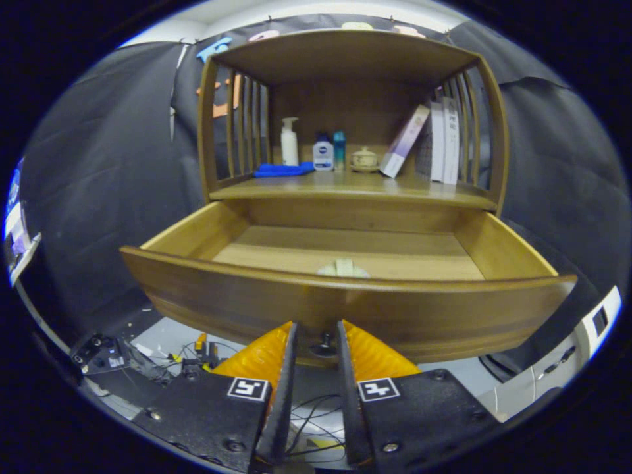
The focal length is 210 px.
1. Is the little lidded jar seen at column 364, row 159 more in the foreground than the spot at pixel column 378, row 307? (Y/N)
N.
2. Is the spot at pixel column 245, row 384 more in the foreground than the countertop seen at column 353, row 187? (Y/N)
Y.
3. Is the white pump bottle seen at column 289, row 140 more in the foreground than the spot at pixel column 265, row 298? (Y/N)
N.
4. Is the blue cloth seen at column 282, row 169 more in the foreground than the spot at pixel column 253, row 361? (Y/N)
N.
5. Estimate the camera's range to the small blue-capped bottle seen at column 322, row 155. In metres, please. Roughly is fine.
~0.59 metres.
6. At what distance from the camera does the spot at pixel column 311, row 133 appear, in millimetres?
~590 millimetres.
